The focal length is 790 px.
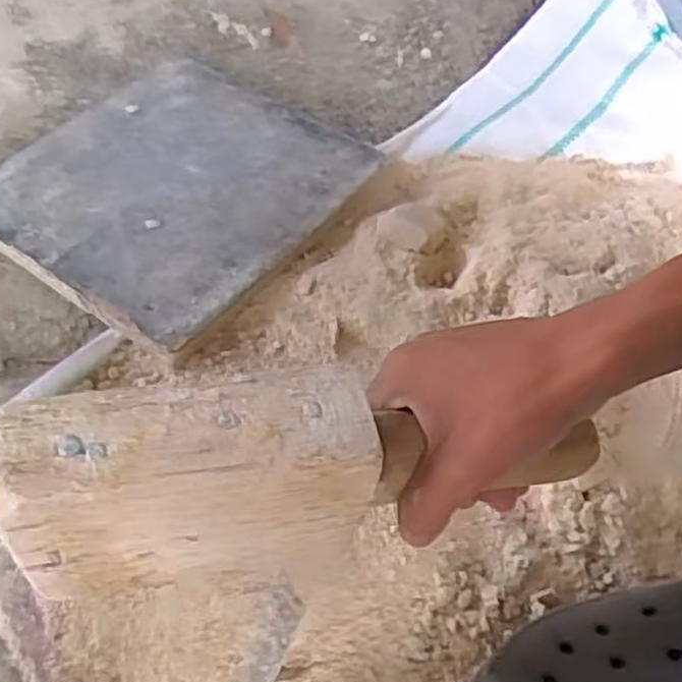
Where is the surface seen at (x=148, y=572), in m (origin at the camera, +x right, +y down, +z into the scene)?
(-0.084, 0.100, 0.342)

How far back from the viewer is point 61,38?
71.1cm

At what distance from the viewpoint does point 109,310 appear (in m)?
0.532

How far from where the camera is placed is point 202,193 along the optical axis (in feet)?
1.965

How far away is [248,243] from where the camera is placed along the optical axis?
56.5 cm

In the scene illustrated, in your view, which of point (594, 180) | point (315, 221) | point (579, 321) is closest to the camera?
point (579, 321)

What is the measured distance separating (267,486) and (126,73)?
516 millimetres

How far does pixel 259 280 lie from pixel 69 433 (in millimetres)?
274

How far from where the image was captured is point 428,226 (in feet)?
1.910

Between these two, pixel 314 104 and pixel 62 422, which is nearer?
pixel 62 422

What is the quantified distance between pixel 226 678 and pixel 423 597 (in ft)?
0.405

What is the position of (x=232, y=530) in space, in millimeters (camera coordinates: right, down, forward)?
(-45, 79, 327)

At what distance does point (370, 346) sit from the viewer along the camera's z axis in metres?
0.532

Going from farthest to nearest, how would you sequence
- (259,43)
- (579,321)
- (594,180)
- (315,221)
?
(259,43) > (594,180) > (315,221) > (579,321)

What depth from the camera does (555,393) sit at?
0.320 meters

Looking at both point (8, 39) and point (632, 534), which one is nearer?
point (632, 534)

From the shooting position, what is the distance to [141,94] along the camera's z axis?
668mm

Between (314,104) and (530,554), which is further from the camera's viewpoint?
(314,104)

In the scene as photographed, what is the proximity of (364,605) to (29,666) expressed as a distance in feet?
0.585

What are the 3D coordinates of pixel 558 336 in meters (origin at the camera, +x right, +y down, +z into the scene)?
(0.090, -0.002, 0.329)

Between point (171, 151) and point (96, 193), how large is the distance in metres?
0.071

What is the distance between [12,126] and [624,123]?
0.521m

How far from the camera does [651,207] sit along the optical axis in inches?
24.00
